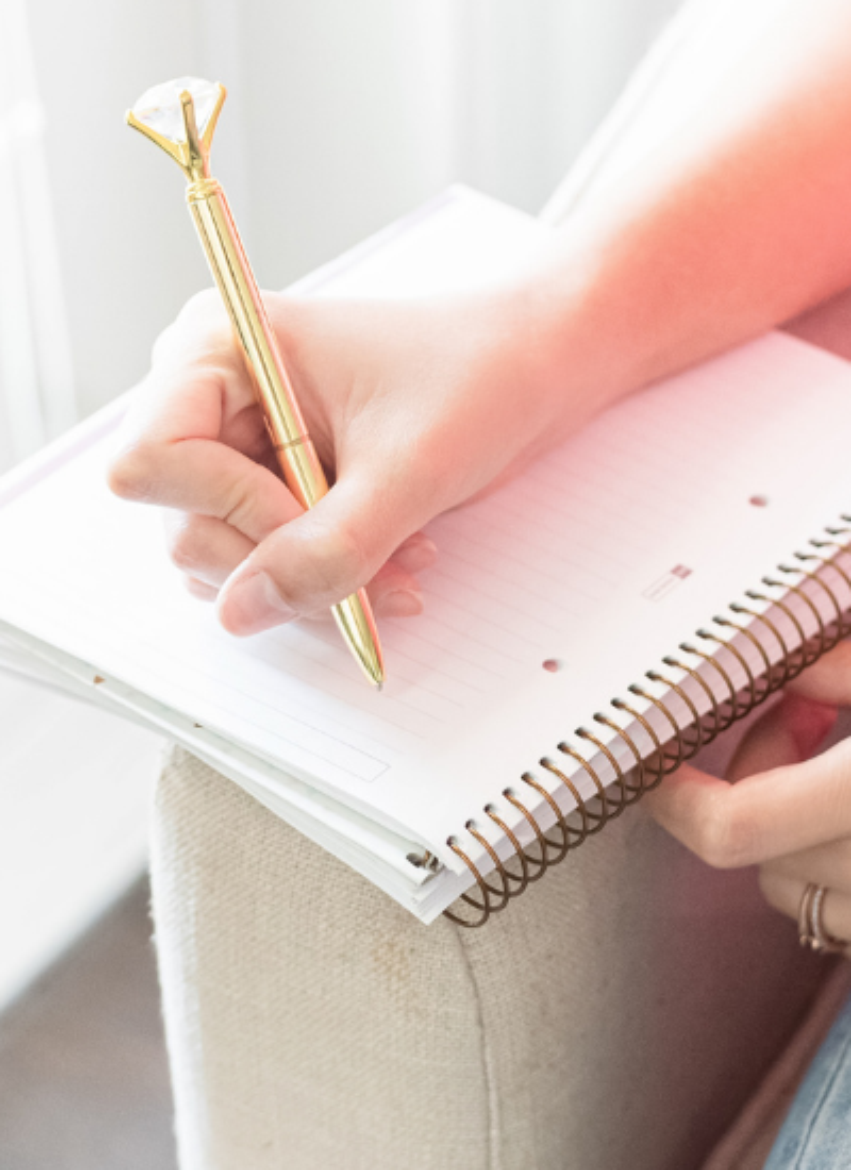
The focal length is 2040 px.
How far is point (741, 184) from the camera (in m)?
0.516
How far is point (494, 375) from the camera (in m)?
0.461
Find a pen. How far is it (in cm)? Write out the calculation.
Position in the image: (245, 307)
Edge pixels: (169, 81), (377, 686)
Span in the image = √((377 - 169)² + (686 - 81)²) = 640 px
True span ≈ 13.3 cm
Distance from the camera = focal length · true span / span in the image = 2040 · 13.3 / 640 = 42.4 cm
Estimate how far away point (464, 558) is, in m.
0.471
